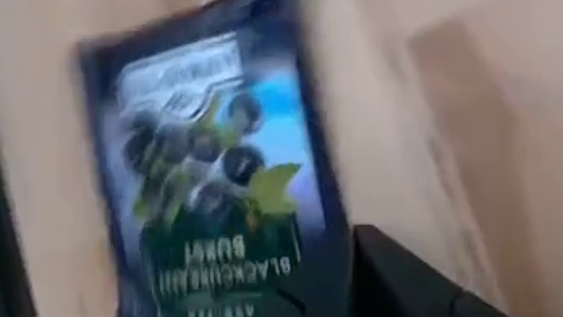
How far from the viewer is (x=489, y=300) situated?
3.39 inches

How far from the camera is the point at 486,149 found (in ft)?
0.280

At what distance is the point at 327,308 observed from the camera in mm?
69

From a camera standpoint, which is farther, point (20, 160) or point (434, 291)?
point (20, 160)

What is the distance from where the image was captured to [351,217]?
9.9cm

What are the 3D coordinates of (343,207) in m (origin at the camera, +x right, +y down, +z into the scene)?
(0.012, 0.009, 0.100)

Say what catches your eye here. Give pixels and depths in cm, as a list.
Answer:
- black sachet (206, 178): 11.6 cm

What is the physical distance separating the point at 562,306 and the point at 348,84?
0.052 metres

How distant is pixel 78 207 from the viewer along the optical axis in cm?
13.7

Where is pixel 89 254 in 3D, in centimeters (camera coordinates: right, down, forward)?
(-4.9, 2.5, 13.6)

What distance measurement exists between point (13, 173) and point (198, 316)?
72 millimetres

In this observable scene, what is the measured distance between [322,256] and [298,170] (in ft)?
0.073

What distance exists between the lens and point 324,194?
10.2 centimetres

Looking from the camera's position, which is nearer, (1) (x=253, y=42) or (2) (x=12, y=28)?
(1) (x=253, y=42)

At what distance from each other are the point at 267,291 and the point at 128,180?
0.045 meters

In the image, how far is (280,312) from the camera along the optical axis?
2.66 inches

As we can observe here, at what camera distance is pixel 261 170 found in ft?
0.357
